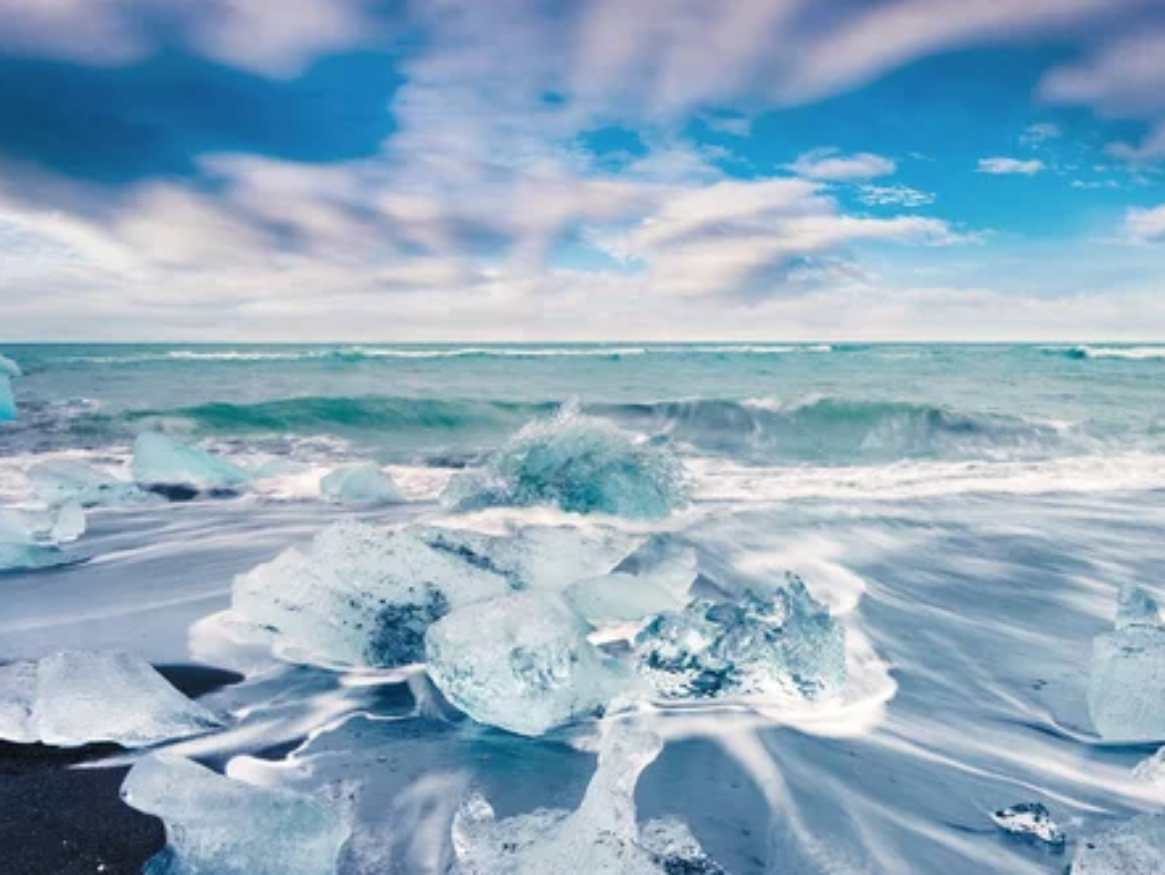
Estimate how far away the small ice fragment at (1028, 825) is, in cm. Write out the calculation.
Opposite edges: (991, 813), (1065, 838)
Real size ≈ 20.3 cm
Size in pixels = √((1065 - 991)² + (838 - 813)²) = 78 px
Focal length ≈ 940 px
Distance from the camera = focal length · real size / size in pixels = 940 · 20.3 / 78 = 244.6 cm
